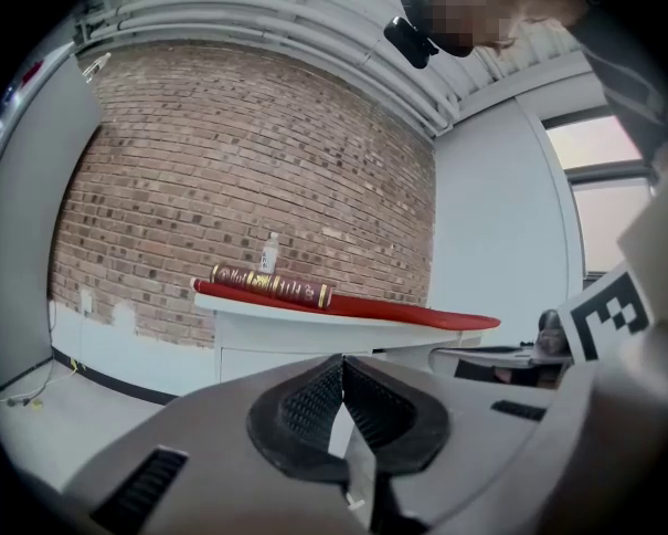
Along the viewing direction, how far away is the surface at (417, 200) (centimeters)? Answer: 132.2 centimeters
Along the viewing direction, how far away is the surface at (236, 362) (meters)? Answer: 0.240 meters
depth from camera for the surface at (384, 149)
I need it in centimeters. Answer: 117.3 centimeters
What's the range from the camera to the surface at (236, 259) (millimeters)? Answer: 740 millimeters
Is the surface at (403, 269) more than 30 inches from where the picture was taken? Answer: yes
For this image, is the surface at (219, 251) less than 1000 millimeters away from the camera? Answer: yes
